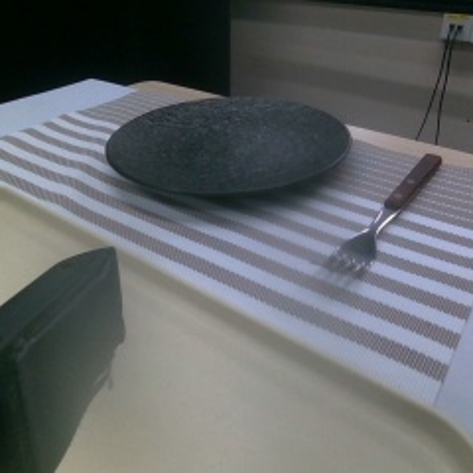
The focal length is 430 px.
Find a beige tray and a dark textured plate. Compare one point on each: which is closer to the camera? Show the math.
Beige tray: pixel (186, 393), depth ≈ 18.4 cm
Dark textured plate: pixel (227, 144), depth ≈ 39.0 cm
Compare the depths: 18.4 < 39.0
Closer to the camera: beige tray
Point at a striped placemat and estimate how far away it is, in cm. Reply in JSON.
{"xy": [432, 286], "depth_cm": 24.4}
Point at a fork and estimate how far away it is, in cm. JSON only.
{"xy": [383, 223], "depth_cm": 29.7}
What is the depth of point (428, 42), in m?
1.30
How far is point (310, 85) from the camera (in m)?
1.57
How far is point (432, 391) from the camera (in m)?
0.19
